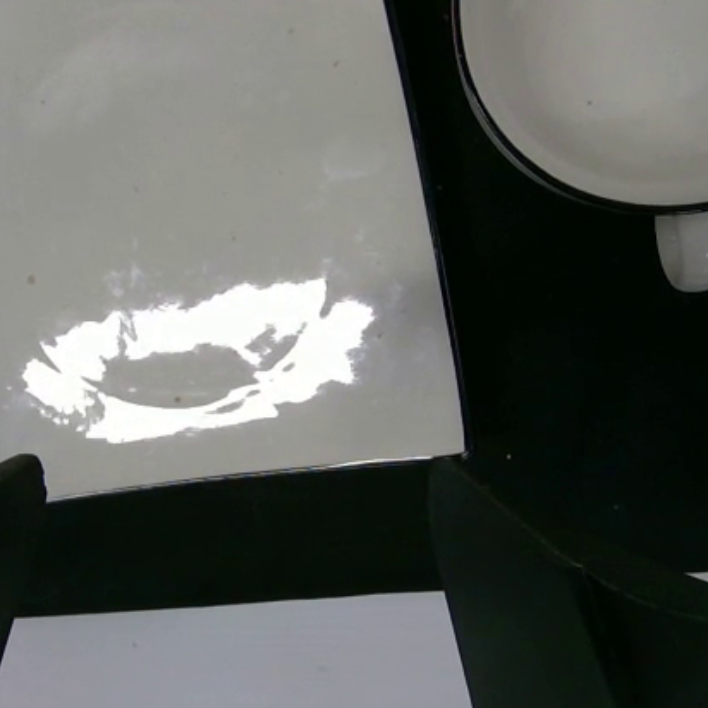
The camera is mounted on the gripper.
Q1. Should the jaws be shifted right to match up with the white cup seen at (x=634, y=93)?
A1. yes

Q2. The white cup seen at (x=634, y=93) is how far from the camera, in m? Tell me briefly.
A2. It's 0.188m away.

Q3. How far laterally do the gripper fingers have to travel to be aligned with the white square plate seen at (x=158, y=176), in m? Tell me briefly.
A3. Estimate: 0.032m left.

Q4. How much farther forward along the tool axis is the white square plate seen at (x=158, y=176) than the fingertips, in m? Tell me briefly.
A4. 0.139m ahead.

